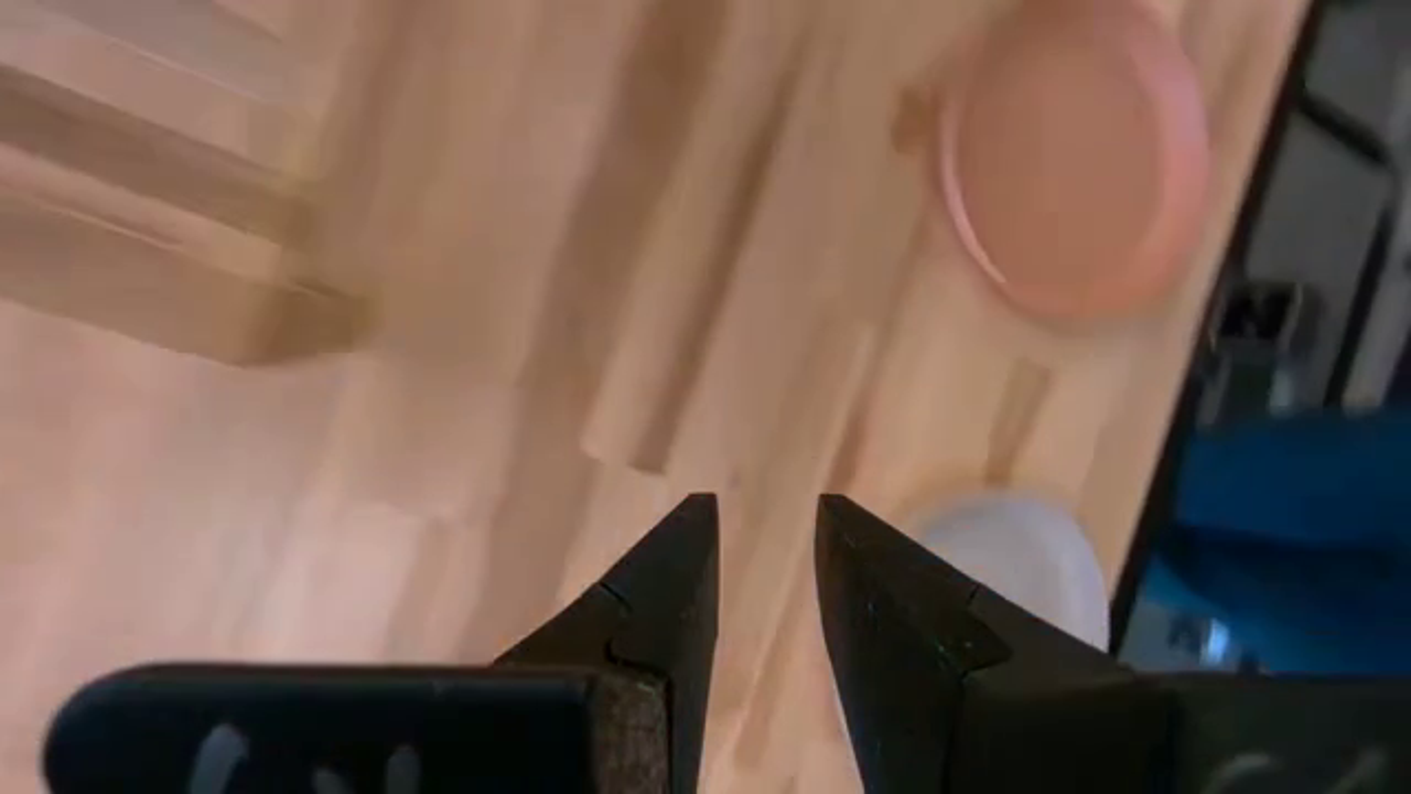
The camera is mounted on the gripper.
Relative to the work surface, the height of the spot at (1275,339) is 4.9 cm.
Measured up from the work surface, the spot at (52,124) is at 16.9 cm.
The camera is 34.5 cm above the work surface.
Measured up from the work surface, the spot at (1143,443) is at 0.0 cm.
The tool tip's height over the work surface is 24.6 cm.
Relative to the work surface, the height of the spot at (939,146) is 0.0 cm.
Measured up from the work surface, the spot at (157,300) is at 16.8 cm.
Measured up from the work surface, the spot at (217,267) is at 16.8 cm.
